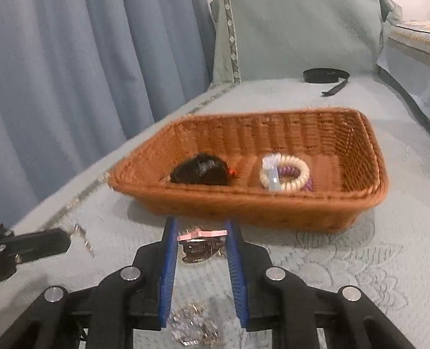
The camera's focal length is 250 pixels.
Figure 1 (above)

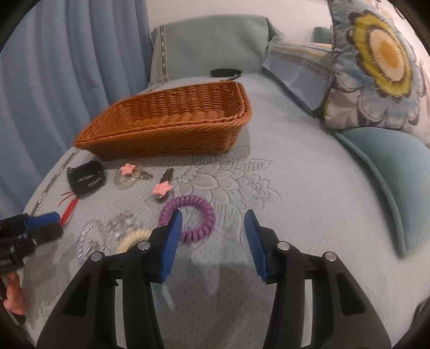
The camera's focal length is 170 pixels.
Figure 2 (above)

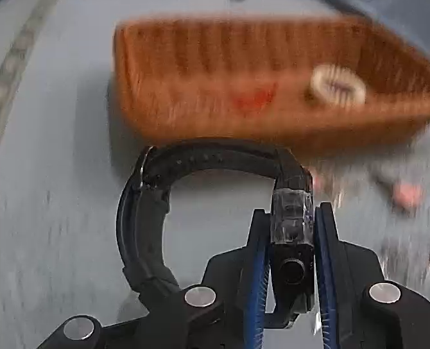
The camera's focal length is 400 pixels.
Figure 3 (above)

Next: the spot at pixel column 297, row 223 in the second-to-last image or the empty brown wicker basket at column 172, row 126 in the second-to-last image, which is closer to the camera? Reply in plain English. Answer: The spot at pixel column 297, row 223 in the second-to-last image, it seems.
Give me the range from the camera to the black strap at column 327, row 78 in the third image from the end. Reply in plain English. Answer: It's about 0.815 m away.
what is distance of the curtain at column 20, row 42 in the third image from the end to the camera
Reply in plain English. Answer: Approximately 0.390 m.
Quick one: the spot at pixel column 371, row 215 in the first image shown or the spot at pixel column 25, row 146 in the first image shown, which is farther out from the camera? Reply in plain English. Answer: The spot at pixel column 25, row 146 in the first image shown is further away.
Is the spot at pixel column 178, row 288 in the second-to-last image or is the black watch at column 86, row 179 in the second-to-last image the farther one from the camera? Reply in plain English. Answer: The black watch at column 86, row 179 in the second-to-last image, by depth.
